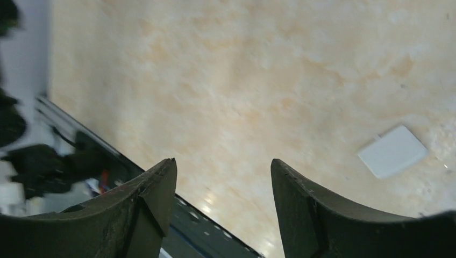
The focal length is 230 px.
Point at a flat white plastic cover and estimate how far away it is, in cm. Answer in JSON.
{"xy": [392, 151], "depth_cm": 22.3}
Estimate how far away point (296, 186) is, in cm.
9.6
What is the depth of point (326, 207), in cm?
7.3
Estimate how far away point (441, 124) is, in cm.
20.2
